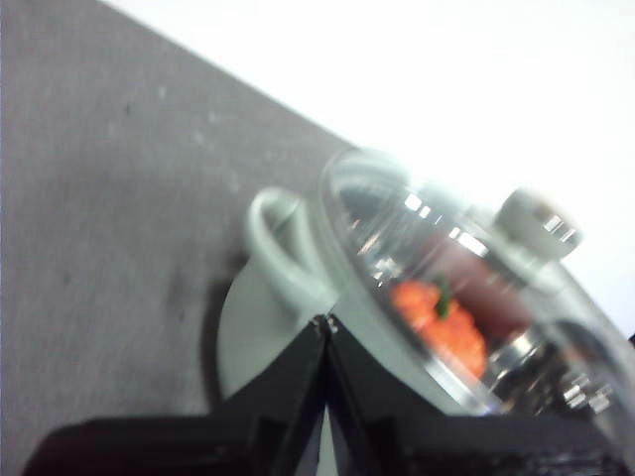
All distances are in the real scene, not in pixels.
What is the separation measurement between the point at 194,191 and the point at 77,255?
14.6cm

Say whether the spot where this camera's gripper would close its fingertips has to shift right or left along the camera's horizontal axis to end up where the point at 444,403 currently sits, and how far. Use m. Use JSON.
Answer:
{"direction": "right", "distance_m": 0.049}

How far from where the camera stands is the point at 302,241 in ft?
0.755

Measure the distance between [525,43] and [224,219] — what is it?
0.616m

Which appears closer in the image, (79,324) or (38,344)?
(38,344)

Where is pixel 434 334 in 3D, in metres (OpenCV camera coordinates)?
(0.065, 0.058, 0.270)

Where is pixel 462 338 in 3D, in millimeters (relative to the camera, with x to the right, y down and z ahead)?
(86, 62, 281)

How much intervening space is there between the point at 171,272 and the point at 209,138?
0.238m

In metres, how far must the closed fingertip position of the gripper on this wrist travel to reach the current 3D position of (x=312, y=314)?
0.083

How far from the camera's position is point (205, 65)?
0.682m

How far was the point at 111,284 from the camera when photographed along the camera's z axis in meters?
0.290

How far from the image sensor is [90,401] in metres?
0.231

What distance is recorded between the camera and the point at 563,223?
24.1 centimetres

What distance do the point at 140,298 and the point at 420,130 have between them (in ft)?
2.144

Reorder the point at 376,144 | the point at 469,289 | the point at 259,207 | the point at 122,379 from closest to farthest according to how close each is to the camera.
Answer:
the point at 259,207, the point at 122,379, the point at 469,289, the point at 376,144

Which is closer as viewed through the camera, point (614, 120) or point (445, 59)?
point (445, 59)

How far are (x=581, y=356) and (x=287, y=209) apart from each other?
0.223 m

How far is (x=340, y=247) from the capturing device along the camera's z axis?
0.214 metres

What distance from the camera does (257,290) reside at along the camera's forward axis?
26.1 centimetres

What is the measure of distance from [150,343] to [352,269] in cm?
14.6

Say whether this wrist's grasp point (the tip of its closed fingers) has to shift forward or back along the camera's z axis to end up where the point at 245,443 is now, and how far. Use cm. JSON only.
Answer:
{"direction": "back", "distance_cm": 8.0}

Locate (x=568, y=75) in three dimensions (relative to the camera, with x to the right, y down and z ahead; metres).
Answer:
(0.425, -0.285, 0.793)

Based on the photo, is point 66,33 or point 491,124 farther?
point 491,124

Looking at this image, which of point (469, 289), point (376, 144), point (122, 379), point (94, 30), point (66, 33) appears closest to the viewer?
point (122, 379)

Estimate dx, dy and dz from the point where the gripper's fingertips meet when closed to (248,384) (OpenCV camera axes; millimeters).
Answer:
(-15, 2, -43)

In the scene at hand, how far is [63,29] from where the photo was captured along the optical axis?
0.505 m

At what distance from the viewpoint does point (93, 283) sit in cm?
28.2
